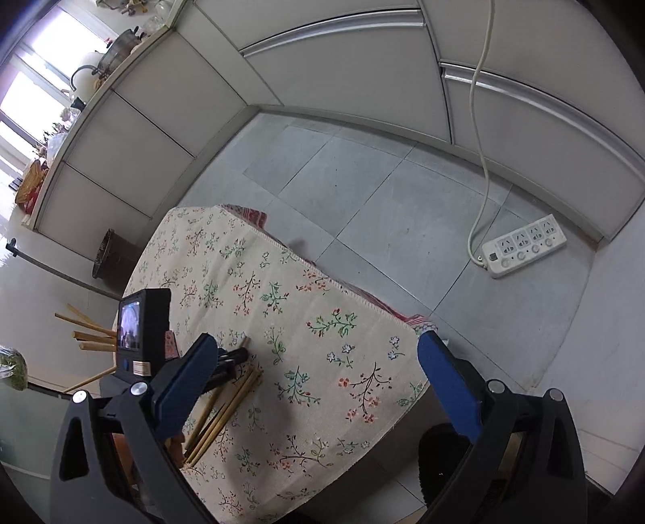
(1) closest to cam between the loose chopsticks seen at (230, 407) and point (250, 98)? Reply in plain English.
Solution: That's the loose chopsticks seen at (230, 407).
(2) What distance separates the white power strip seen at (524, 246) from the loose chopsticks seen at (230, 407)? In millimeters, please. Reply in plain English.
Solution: Roughly 587 millimeters.
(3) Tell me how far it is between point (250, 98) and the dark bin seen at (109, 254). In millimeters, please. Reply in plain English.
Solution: The distance is about 1017 millimeters.
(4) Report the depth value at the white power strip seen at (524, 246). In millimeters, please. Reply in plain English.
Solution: Around 374 millimeters.
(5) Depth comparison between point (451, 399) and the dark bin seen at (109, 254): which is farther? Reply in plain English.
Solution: the dark bin seen at (109, 254)
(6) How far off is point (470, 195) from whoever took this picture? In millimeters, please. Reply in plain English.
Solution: 495 millimeters.
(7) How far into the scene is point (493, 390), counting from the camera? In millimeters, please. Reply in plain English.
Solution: Point (493, 390) sits about 62 millimeters away.
